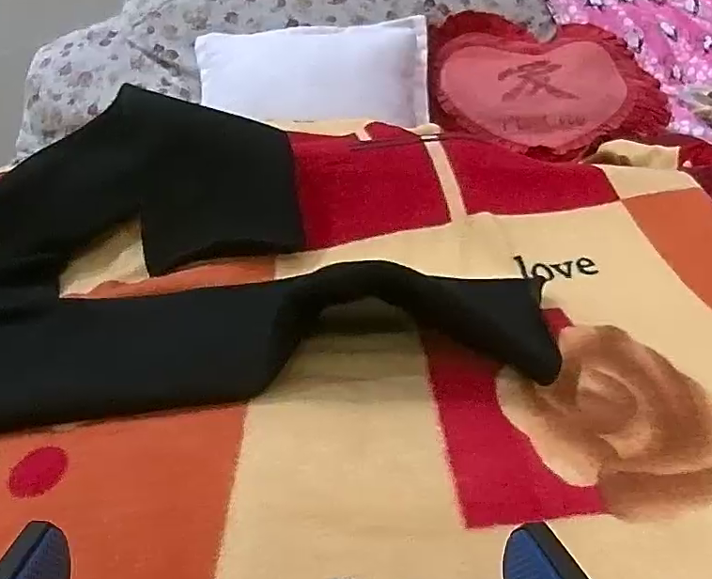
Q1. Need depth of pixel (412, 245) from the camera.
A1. Its depth is about 382 millimeters.

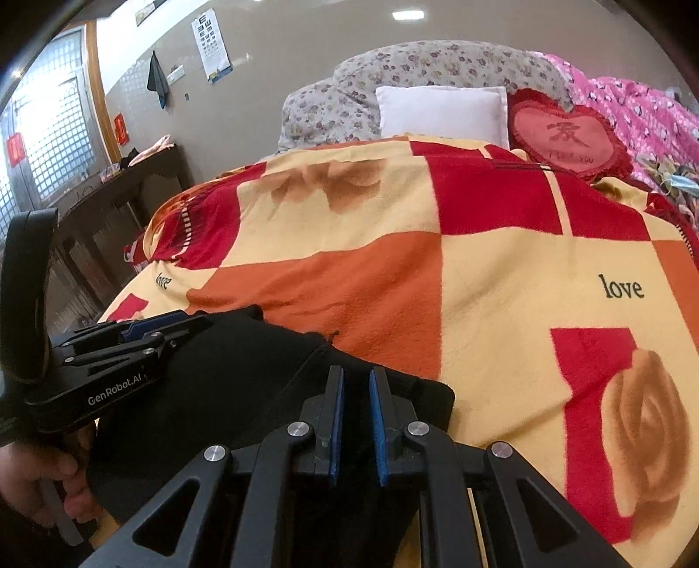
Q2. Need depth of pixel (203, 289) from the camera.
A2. Its depth is about 265 millimeters.

